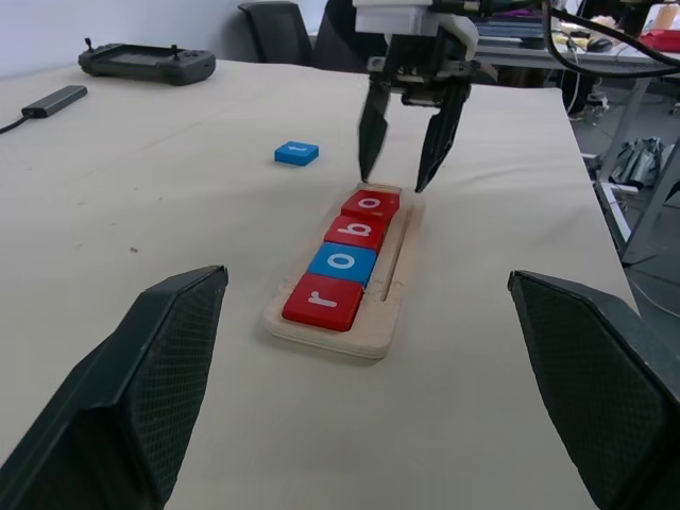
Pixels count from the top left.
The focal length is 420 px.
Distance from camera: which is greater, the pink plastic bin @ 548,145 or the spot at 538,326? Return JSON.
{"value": null}
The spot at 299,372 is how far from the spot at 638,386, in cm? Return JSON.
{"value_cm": 14.2}
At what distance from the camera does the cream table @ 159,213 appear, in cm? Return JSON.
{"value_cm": 29.4}
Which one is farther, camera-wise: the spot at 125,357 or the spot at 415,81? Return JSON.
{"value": "spot at 415,81"}
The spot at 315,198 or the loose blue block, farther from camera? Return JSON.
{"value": "loose blue block"}
